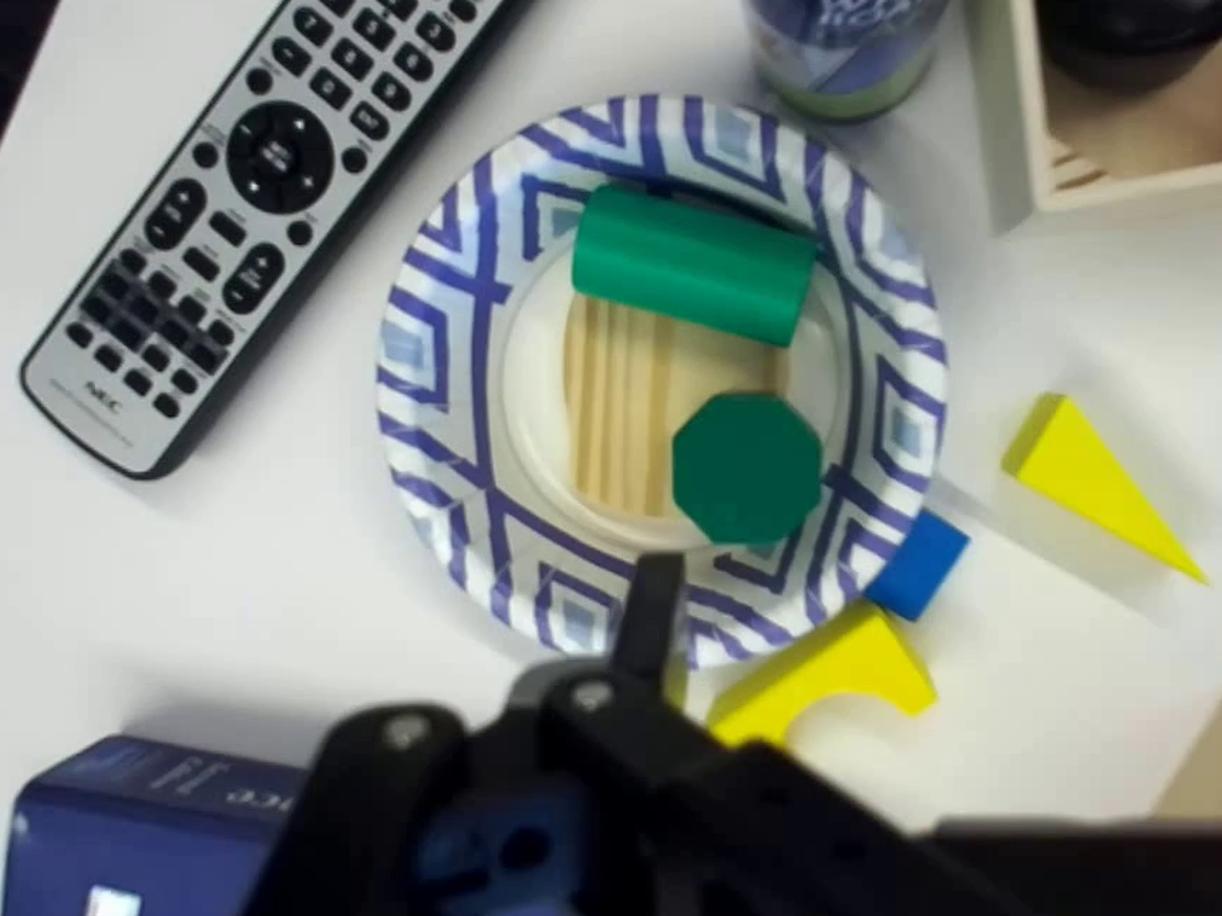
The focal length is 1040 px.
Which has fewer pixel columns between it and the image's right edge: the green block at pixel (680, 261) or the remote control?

The green block.

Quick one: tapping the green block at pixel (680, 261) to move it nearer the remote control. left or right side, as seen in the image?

Right.

